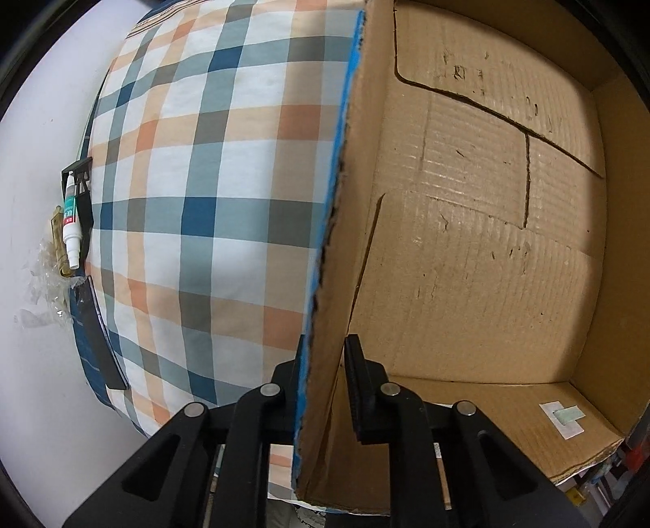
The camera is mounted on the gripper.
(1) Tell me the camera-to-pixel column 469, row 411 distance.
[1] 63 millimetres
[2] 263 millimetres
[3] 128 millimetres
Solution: [1]
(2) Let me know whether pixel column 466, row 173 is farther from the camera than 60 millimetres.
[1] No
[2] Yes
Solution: [2]
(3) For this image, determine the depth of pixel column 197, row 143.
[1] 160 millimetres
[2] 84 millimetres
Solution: [1]
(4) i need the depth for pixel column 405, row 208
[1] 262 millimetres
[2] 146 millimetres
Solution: [2]
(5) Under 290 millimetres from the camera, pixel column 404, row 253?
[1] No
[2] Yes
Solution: [2]
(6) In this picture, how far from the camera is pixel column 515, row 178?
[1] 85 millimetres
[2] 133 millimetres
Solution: [2]
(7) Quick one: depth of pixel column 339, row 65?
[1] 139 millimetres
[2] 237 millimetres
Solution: [1]
